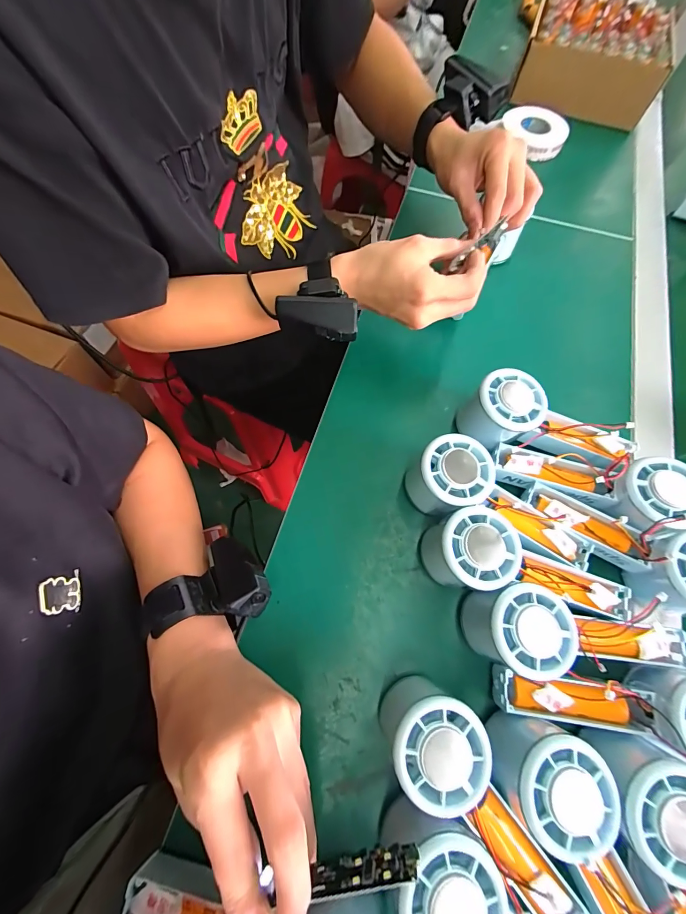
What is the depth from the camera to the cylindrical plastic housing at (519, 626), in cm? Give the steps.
Edges: (461, 630), (578, 630)
Physical size across the line of sight ~ 8.5 cm
Size in pixels = 578 - 461 = 117 px
Focal length ~ 360 px
Depth = focal length * physical size / size in pixels = 360 * 8.5 / 117 = 26.2 cm
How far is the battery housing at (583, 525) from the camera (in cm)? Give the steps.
Edges: (531, 488), (648, 566)
Physical size across the line of sight ~ 11.3 cm
Size in pixels = sqrt((648 - 531)**2 + (566 - 488)**2) = 141 px
Depth = focal length * physical size / size in pixels = 360 * 11.3 / 141 = 28.9 cm
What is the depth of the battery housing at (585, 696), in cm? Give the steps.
Edges: (491, 688), (657, 712)
Physical size across the line of sight ~ 11.6 cm
Size in pixels = sqrt((657 - 491)**2 + (712 - 688)**2) = 168 px
Depth = focal length * physical size / size in pixels = 360 * 11.6 / 168 = 24.9 cm
